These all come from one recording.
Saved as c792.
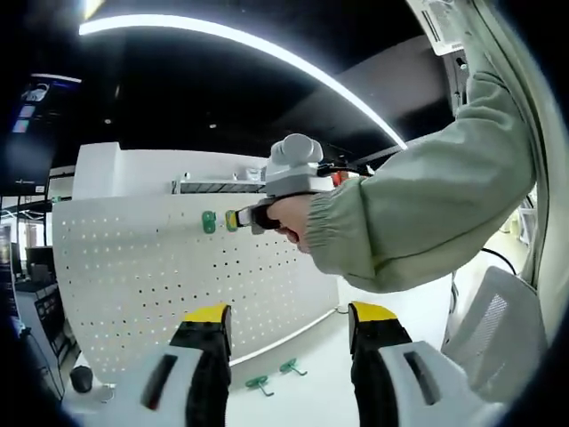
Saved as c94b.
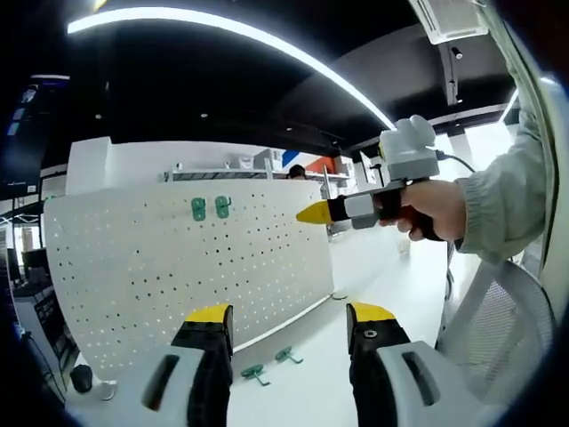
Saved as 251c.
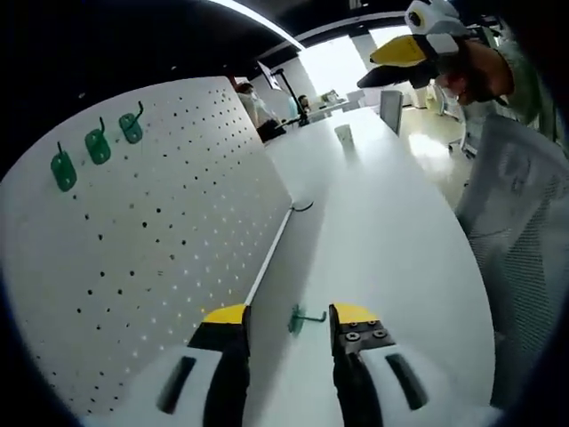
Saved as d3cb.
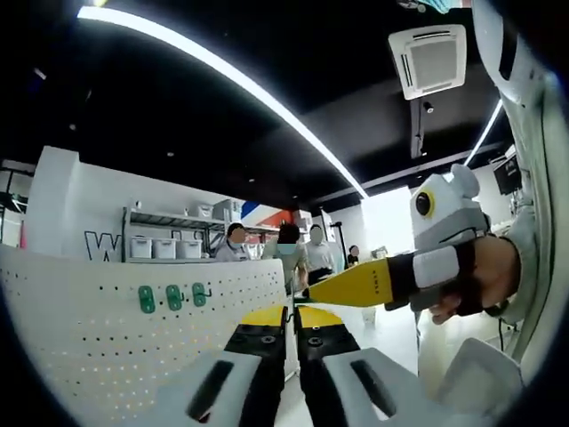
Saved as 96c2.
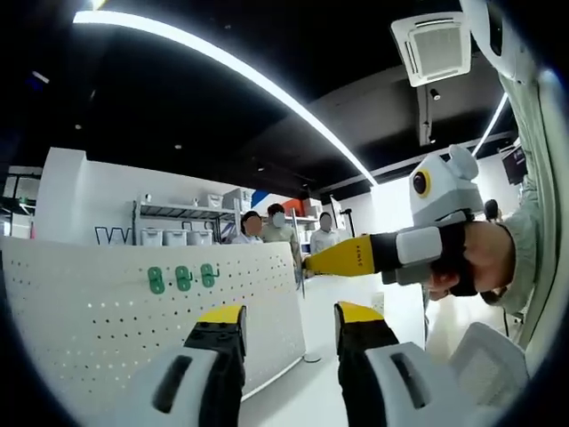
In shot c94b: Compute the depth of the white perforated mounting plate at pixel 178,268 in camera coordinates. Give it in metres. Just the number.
0.29
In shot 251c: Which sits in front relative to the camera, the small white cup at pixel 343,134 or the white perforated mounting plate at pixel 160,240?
white perforated mounting plate
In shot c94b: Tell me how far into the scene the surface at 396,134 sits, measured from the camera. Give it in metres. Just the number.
0.17
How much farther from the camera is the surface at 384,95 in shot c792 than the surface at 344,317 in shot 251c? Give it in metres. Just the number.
2.28
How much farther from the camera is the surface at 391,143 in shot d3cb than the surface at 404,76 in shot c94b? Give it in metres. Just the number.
1.25
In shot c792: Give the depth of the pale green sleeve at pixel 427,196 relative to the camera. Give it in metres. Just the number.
0.10
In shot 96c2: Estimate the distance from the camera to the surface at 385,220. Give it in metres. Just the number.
5.11
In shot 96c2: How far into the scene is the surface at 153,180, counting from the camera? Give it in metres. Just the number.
2.30
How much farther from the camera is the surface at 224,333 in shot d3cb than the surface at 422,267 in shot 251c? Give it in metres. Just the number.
0.11
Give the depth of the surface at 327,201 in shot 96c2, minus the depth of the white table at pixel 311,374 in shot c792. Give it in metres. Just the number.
5.44
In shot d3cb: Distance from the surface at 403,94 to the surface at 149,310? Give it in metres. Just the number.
3.22
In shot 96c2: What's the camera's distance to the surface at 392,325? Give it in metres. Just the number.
0.53
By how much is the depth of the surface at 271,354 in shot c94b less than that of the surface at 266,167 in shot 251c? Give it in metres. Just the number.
0.10
